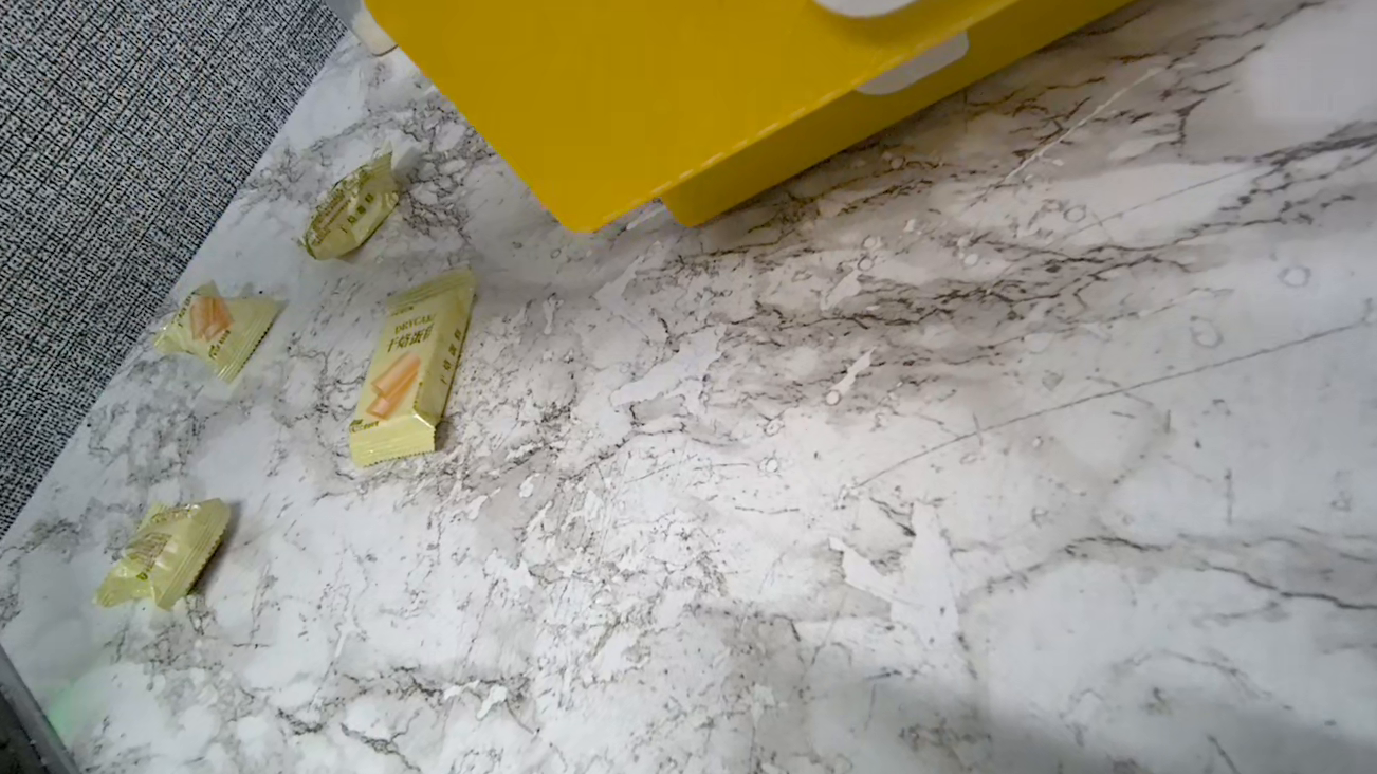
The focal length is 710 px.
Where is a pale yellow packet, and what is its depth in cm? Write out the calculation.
Pixel: (406, 389)
Opposite edges: (385, 459), (437, 277)
Size in the image = √((437 - 385)² + (459 - 277)²) = 189 px
Physical size ≈ 9.0 cm
Distance from the camera = focal length · physical size / size in the image = 710 · 9.0 / 189 = 33.8 cm
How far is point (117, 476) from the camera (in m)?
0.485
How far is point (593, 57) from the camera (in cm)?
14.7
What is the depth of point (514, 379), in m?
0.311
